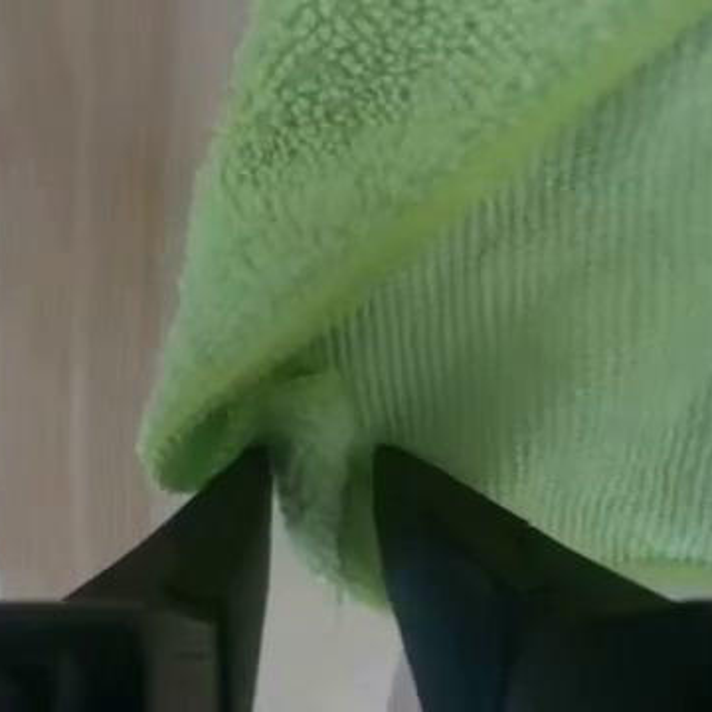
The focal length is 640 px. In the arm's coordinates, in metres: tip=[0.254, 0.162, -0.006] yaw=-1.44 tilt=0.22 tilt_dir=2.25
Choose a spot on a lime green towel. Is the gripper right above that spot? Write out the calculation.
Lime green towel: pixel (538, 277)
Spot straight below the gripper: (323, 470)
Offset right in the image ≈ 0.029 m
Offset up in the image ≈ 0.036 m
Image right, in the arm's axes = (cos(yaw), sin(yaw)) = (cos(-1.44), sin(-1.44)) = (0.130, -0.991)
Image up, in the arm's axes = (-sin(yaw), cos(yaw)) = (0.991, 0.130)
Move = offset right · image right + offset up · image up = 0.029 · (0.130, -0.991) + 0.036 · (0.991, 0.130) = (0.039, -0.024) m
Goal = tip + move = (0.254, 0.162) + (0.039, -0.024) = (0.293, 0.138) m
Length of the move = √(0.039² + (-0.024)²) = 0.046 m
Lined up (within 0.02 m)? 0.046 ≥ 0.02, so no
